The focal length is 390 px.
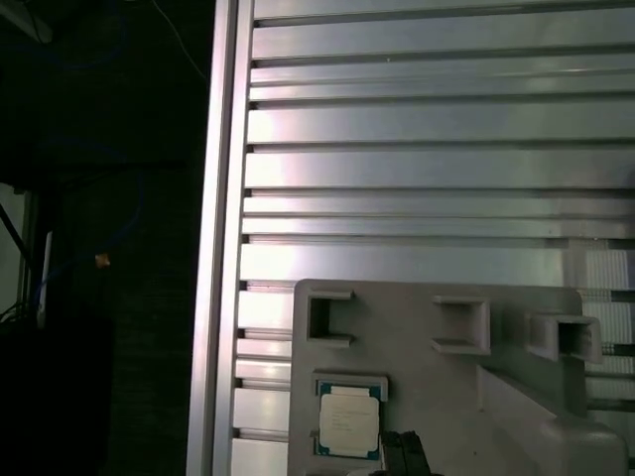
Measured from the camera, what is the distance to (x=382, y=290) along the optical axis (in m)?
0.31

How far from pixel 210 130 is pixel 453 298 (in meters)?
0.24

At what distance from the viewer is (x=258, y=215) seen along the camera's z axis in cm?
33.3

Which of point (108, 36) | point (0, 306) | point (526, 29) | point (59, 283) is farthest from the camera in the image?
point (108, 36)

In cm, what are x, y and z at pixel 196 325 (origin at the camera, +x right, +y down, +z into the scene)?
(-10.0, 6.8, 32.3)

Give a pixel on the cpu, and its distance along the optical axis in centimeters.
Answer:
[347,422], 28.8 centimeters

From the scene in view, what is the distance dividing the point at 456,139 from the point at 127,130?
1.16 meters

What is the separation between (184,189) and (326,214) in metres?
0.93

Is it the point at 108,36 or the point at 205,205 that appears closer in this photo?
the point at 205,205

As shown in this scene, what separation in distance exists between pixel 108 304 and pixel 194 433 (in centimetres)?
96.5

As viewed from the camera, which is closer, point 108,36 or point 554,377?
point 554,377

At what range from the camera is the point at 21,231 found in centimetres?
111.5

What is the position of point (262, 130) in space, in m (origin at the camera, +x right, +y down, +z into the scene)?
(-0.048, -0.098, 0.339)

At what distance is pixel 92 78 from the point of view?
1.24m

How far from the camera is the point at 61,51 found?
4.167 feet

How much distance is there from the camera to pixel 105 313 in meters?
1.13

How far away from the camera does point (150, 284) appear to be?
1131 millimetres

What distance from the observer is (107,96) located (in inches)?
48.29
